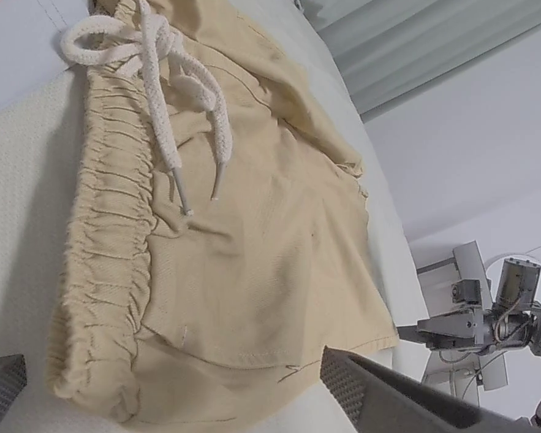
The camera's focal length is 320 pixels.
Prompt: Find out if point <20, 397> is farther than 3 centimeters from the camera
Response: Yes.

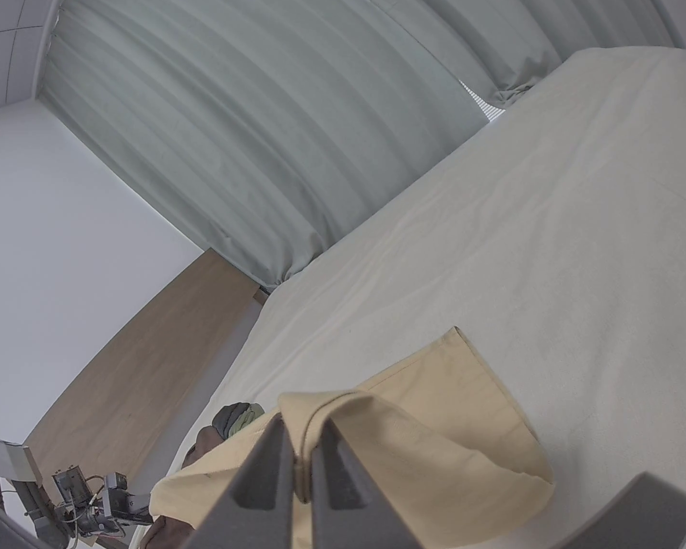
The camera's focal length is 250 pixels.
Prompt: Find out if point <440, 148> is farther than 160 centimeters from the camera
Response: No.

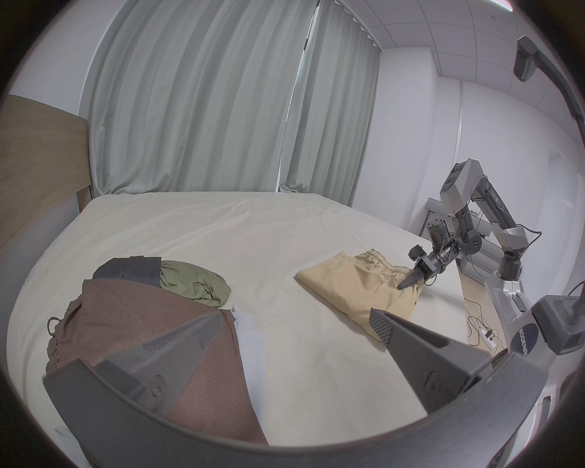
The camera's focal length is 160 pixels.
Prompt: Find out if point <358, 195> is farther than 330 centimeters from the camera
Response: No.

